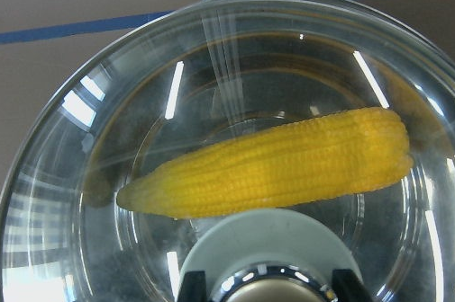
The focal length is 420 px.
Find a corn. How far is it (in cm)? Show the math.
Position in the image: (350, 152)
Edges: (117, 195), (408, 141)
Size in the image = √((408 - 117)² + (195 - 141)²) = 296 px
True size ≈ 17.6 cm
Distance from the camera = focal length · true size / size in the image = 420 · 17.6 / 296 = 25.0 cm
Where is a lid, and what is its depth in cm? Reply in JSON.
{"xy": [233, 65], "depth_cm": 24.6}
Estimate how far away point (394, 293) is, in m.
0.265
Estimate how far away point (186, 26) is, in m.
0.209
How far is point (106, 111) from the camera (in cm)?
22.7
